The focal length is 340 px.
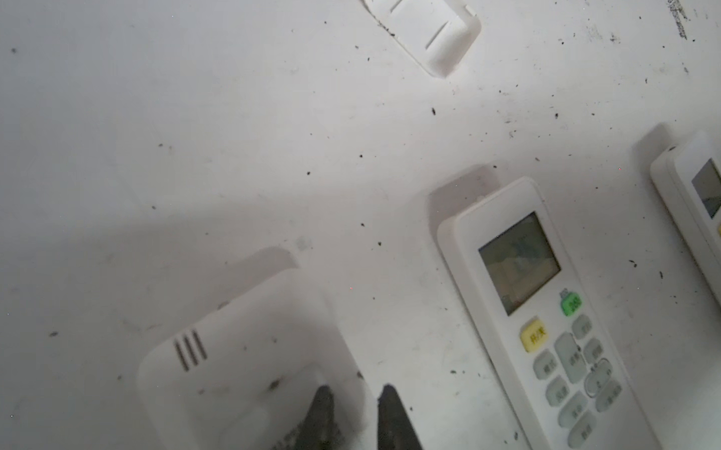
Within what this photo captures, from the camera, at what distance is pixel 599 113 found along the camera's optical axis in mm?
204

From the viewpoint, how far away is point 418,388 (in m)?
0.130

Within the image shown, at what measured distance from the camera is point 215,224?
0.361 feet

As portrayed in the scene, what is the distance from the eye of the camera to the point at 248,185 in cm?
11.6

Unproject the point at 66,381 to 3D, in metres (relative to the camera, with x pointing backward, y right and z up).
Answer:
(-0.090, -0.078, -0.039)

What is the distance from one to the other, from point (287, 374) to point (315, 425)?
0.027 meters

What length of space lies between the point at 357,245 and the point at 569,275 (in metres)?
0.095

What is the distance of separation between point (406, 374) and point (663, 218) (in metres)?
0.197

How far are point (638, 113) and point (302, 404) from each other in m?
0.260

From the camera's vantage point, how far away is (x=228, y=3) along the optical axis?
0.407 ft

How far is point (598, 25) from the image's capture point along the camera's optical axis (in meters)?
0.222

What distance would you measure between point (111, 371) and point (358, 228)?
0.085 m

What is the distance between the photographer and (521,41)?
18.7cm

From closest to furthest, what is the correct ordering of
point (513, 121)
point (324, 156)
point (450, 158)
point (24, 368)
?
point (24, 368)
point (324, 156)
point (450, 158)
point (513, 121)

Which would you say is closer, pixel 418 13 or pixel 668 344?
pixel 418 13

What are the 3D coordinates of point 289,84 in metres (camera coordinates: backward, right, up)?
(-0.128, -0.027, 0.051)

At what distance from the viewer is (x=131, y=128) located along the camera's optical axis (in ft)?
0.344

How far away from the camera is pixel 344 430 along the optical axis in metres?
0.104

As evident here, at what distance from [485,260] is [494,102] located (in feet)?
0.271

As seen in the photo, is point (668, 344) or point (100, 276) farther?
point (668, 344)

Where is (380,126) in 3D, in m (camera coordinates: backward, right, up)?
(-0.140, 0.008, 0.039)

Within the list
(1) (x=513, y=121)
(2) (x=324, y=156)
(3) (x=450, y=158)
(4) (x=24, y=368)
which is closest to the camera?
(4) (x=24, y=368)

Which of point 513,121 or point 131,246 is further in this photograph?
point 513,121
